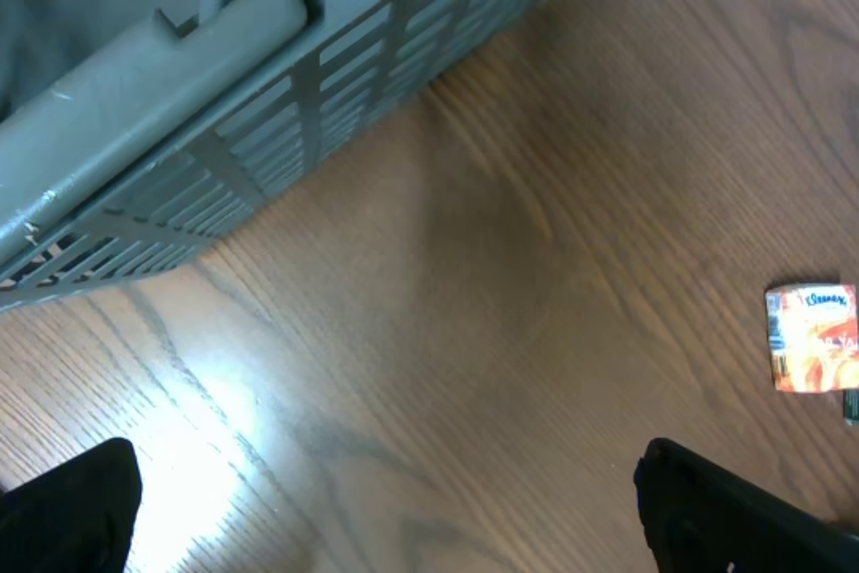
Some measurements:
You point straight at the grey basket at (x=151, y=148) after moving 5.6cm left and 4.8cm up.
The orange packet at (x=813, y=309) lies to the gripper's right.
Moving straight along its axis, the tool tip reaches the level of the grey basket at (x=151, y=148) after 5.6cm.
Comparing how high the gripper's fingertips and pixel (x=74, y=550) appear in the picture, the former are higher.
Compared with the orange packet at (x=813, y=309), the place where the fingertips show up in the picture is lower.
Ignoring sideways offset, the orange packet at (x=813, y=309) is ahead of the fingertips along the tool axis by 24.2cm.
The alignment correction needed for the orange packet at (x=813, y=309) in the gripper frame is 29.8cm right and 9.7cm down.
